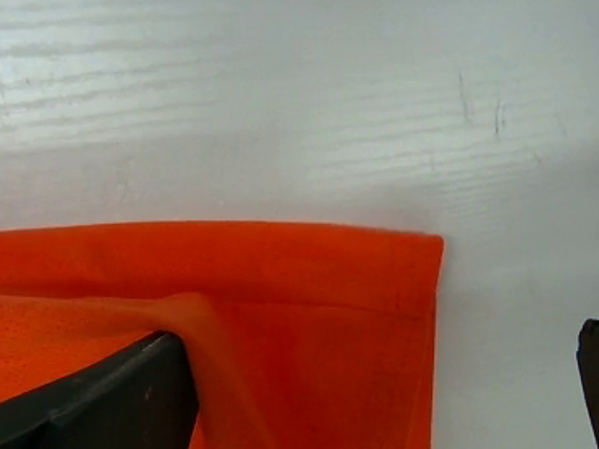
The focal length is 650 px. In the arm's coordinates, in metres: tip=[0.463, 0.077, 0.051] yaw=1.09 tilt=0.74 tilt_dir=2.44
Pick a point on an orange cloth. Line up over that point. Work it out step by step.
Orange cloth: pixel (302, 320)
Going straight down, the gripper lands at: (364, 296)
Offset right in the picture ≈ -0.018 m
Offset up in the picture ≈ -0.006 m
Picture right, in the arm's axes = (cos(yaw), sin(yaw)) = (cos(1.09), sin(1.09)) = (0.462, 0.887)
Picture up, in the arm's axes = (-sin(yaw), cos(yaw)) = (-0.887, 0.462)
Move = offset right × picture right + offset up × picture up = -0.018 × (0.462, 0.887) + (-0.006) × (-0.887, 0.462) = (-0.003, -0.019) m
Target = tip + move = (0.463, 0.077) + (-0.003, -0.019) = (0.460, 0.058) m
Distance to move = √((-0.003)² + (-0.019)²) = 0.019 m
Lined up before the move (within 0.02 m)? 0.019 < 0.02, so yes
